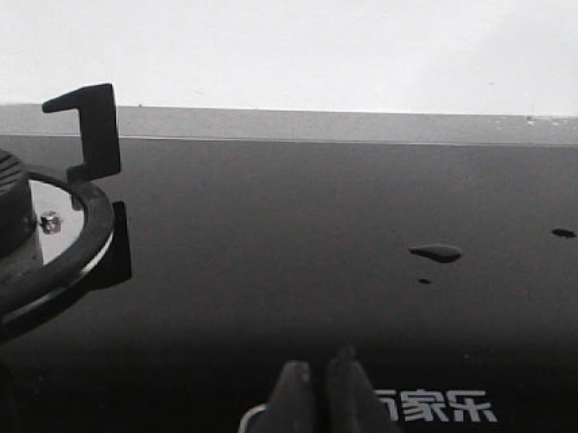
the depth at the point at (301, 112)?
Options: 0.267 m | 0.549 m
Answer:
0.549 m
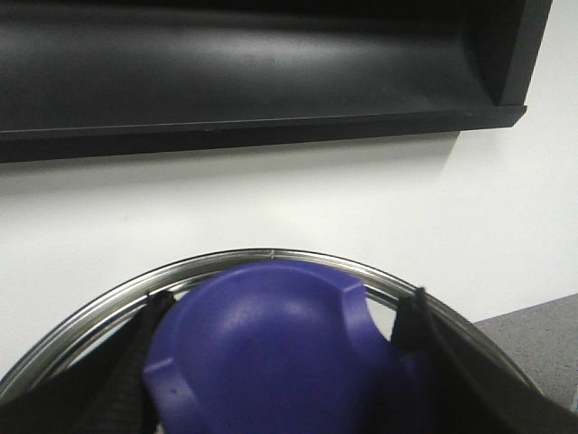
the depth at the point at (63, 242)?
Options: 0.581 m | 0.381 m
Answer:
0.381 m
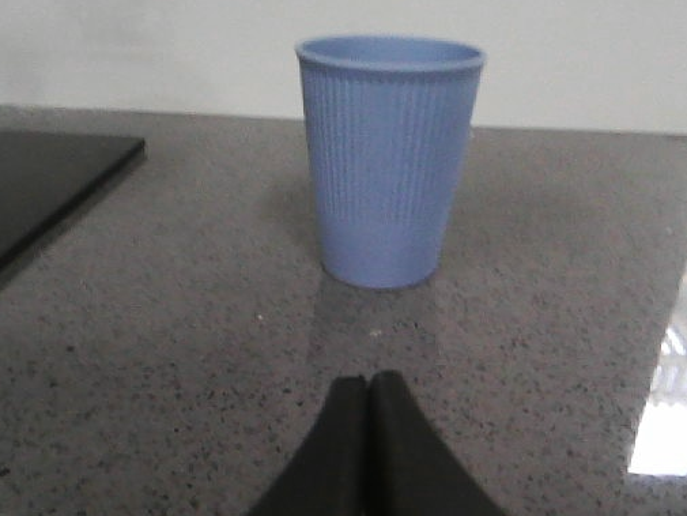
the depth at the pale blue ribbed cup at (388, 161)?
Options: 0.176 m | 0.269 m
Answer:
0.269 m
